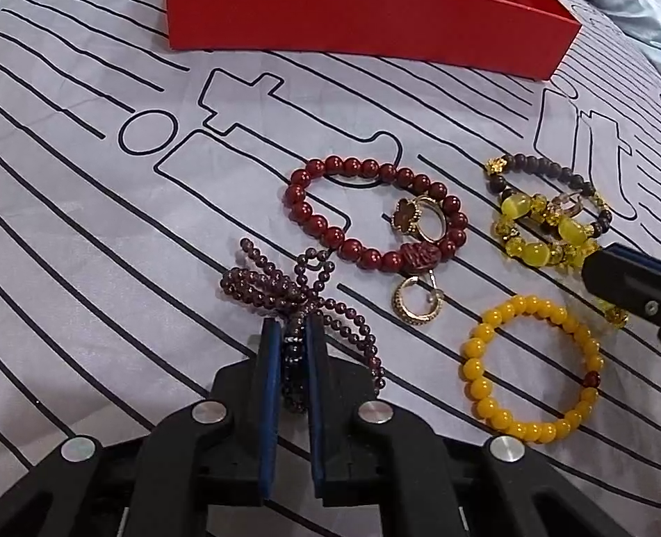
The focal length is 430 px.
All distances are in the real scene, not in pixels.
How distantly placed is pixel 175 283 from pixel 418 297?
0.276 ft

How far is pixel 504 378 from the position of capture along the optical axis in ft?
0.47

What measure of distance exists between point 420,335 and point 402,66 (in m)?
0.15

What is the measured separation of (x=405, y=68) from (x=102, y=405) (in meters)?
0.21

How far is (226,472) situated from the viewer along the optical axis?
6.8cm

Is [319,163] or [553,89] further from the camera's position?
[553,89]

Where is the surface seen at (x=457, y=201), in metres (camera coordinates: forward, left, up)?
(0.168, -0.052, 0.026)

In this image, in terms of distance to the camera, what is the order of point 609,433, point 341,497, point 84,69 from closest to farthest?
point 341,497 → point 609,433 → point 84,69

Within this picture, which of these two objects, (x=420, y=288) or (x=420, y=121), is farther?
(x=420, y=121)

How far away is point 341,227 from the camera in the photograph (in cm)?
15.8

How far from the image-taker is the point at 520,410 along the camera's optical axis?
0.14 m

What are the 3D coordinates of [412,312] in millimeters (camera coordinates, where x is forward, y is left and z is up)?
(148, -29, -16)

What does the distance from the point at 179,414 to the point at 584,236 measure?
0.17 metres

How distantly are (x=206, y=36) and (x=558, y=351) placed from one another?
0.698 feet

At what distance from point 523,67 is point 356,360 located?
20.9 centimetres

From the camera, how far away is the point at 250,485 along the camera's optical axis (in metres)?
0.07

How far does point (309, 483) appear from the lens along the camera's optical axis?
116mm

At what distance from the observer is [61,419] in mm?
106

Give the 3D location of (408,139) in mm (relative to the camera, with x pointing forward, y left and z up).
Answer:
(185, -36, 57)

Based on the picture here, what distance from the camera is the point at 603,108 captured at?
0.25 metres

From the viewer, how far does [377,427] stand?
0.08 m

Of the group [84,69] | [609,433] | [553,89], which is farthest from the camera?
[553,89]

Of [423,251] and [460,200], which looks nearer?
[423,251]
